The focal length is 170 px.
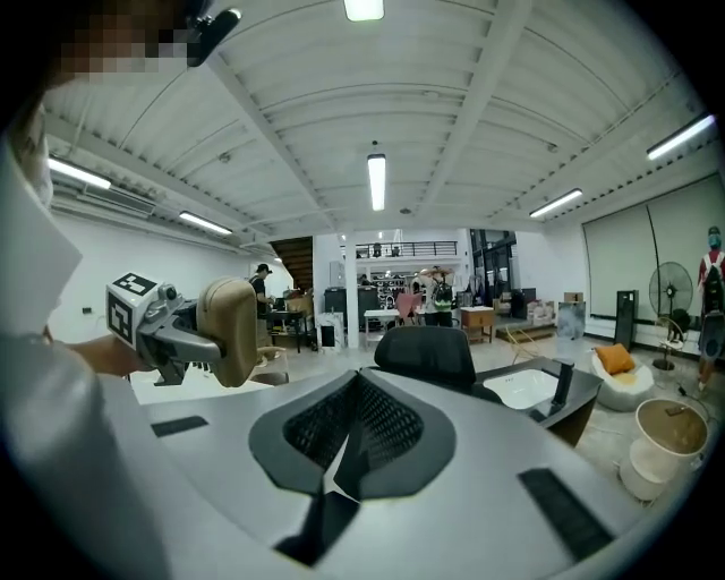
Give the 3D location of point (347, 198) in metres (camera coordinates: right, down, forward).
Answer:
(-0.283, -1.640, 2.985)

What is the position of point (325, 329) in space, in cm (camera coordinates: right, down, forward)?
(-75.5, 87.5, 342.1)

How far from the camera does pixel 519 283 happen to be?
459.5cm

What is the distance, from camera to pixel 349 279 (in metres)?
3.878

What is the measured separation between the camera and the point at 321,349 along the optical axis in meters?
3.397

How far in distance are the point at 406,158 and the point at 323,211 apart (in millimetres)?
1690

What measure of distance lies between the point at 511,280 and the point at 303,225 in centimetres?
699.5

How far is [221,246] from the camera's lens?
3.777 meters

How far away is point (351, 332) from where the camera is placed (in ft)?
12.415

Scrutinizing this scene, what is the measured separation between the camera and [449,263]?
572.9 centimetres

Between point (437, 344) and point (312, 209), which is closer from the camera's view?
point (437, 344)

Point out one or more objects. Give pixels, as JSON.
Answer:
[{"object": "case", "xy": [229, 332]}]

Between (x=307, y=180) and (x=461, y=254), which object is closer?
(x=307, y=180)

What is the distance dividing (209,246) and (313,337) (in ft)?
12.180

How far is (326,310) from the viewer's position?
418.4cm

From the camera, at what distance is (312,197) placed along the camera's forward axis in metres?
2.558

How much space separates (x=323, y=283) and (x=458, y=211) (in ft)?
12.251

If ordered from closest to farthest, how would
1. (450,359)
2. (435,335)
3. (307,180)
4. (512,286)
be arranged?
(450,359), (435,335), (307,180), (512,286)
